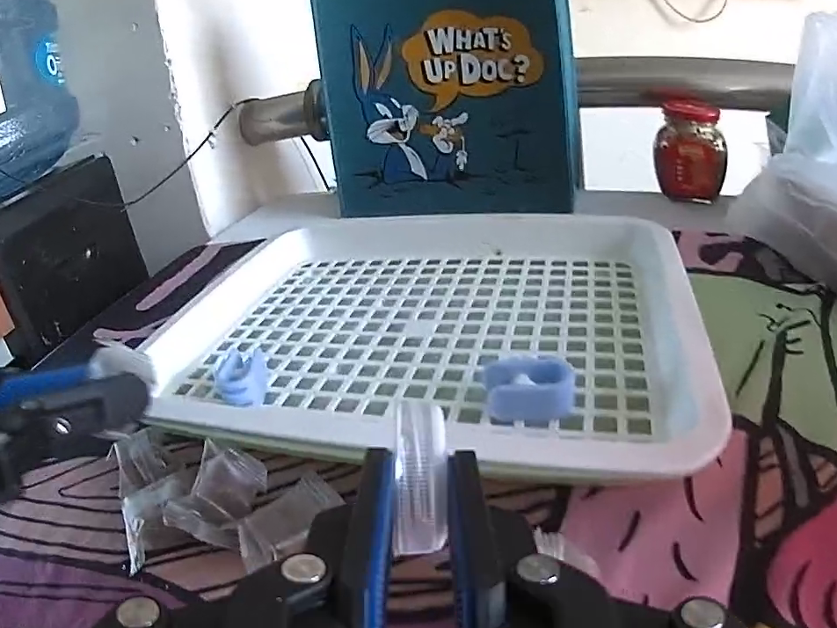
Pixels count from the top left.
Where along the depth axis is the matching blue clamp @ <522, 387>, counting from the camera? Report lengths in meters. 0.233 m.
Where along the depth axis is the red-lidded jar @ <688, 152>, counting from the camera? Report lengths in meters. 0.480 m.
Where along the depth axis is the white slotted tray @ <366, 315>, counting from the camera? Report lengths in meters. 0.353 m.
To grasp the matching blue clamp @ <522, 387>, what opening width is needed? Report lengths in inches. 1.5 in.
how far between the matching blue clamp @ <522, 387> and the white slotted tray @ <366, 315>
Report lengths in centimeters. 14.8 cm.
